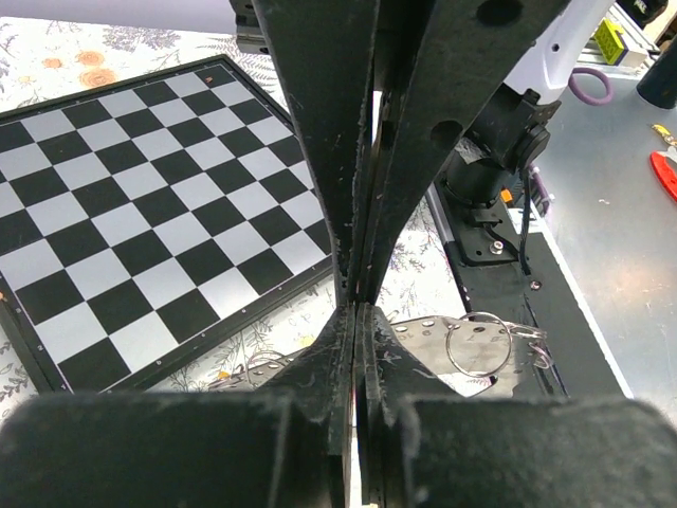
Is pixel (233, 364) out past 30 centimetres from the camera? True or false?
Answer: true
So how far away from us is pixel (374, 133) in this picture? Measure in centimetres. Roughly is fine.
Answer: approx. 11 centimetres
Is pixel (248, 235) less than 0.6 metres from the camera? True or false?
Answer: true
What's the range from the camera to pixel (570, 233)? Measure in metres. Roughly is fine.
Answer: approx. 0.50 metres
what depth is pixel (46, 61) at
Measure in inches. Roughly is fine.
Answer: approx. 21 inches
